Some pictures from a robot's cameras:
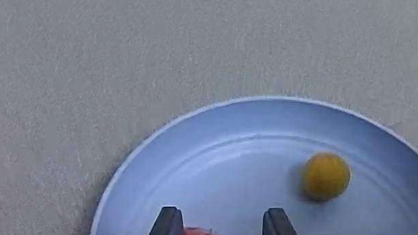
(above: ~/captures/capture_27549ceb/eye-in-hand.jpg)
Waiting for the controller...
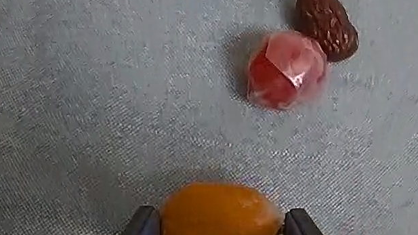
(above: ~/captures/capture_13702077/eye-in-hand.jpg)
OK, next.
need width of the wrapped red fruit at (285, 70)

2.8 cm.

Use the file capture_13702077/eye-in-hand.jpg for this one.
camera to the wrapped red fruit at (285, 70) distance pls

18.7 cm.

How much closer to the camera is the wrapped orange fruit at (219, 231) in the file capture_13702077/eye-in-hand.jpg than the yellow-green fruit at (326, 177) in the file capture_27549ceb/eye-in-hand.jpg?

12.5 cm.

